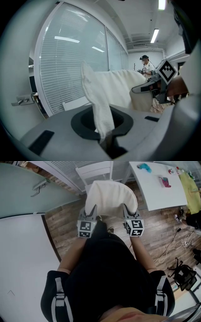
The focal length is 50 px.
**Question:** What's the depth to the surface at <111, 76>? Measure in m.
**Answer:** Relative to the camera, the surface at <111, 76> sits at a depth of 0.19 metres.

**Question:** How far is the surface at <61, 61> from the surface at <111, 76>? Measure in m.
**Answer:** The surface at <61, 61> and the surface at <111, 76> are 0.52 metres apart.

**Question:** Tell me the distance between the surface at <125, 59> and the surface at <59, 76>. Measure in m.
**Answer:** The estimated distance from the surface at <59, 76> to the surface at <125, 59> is 2.90 metres.

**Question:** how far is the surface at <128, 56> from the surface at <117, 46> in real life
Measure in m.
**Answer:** As the crow flies, the surface at <117, 46> to the surface at <128, 56> is 2.69 metres.

